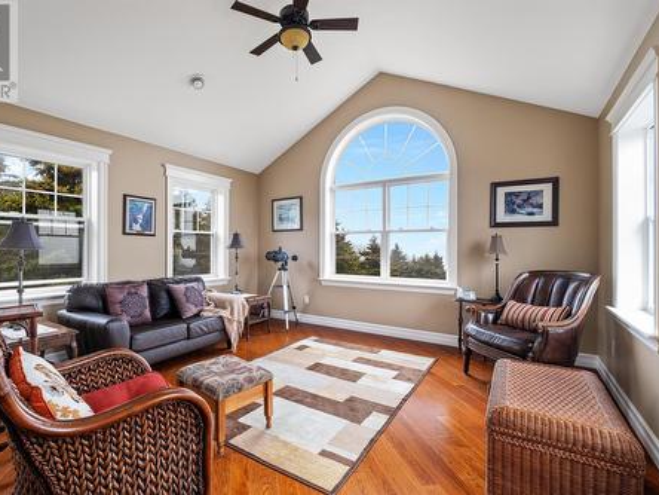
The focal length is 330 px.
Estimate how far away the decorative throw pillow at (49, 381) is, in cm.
122.8
